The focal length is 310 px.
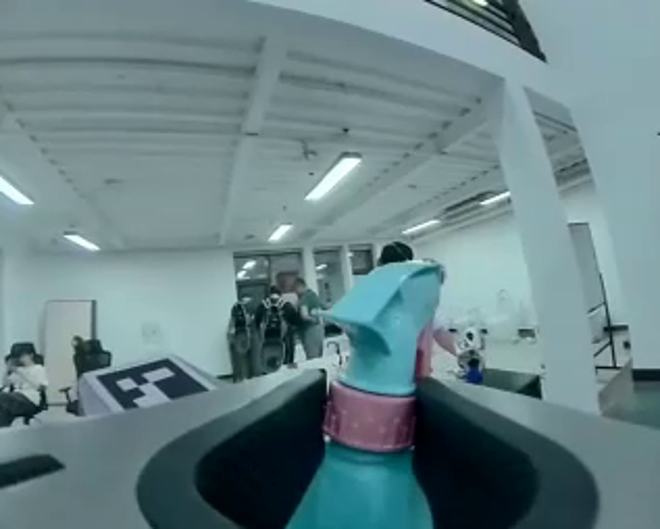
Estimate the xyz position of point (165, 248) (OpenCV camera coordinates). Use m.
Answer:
(-2.753, -0.211, 5.089)

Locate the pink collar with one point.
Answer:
(367, 417)

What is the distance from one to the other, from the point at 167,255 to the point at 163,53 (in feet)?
13.485

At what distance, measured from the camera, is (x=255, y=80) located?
1.646 meters

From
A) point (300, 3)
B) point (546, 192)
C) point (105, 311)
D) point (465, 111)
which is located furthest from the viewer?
point (105, 311)

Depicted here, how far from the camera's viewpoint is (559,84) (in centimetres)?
183.7

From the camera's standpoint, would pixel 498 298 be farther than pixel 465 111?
Yes

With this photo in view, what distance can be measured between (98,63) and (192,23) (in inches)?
31.92

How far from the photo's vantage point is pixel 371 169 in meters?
3.456

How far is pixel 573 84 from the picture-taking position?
1734 millimetres

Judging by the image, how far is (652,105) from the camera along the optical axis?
48.38 inches

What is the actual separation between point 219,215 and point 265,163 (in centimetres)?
147.7

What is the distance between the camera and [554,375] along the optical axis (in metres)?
1.585

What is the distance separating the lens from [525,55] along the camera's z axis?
5.607 feet

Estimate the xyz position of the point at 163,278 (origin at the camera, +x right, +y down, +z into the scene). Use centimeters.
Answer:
(-274.2, 26.6, 503.2)

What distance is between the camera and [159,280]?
5.007 meters

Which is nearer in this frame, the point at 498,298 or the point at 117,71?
the point at 117,71

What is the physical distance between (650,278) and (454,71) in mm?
1893
